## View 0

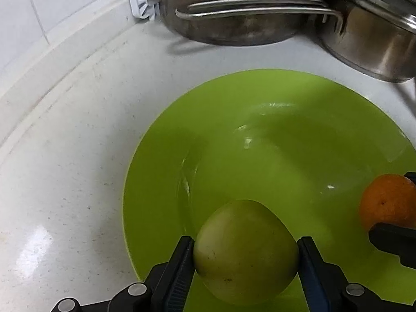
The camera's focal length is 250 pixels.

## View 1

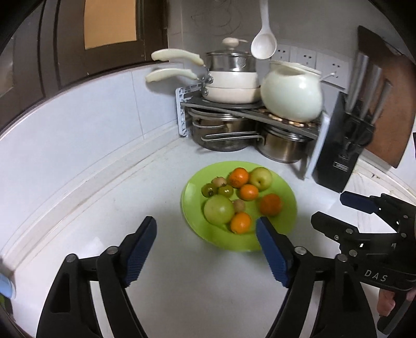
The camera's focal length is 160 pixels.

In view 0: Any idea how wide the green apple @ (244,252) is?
about 0.043 meters
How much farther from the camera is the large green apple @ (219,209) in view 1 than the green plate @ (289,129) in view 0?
0.048 meters
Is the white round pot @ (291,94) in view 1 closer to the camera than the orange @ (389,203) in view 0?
no
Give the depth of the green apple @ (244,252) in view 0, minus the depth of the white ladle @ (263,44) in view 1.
-0.192 meters
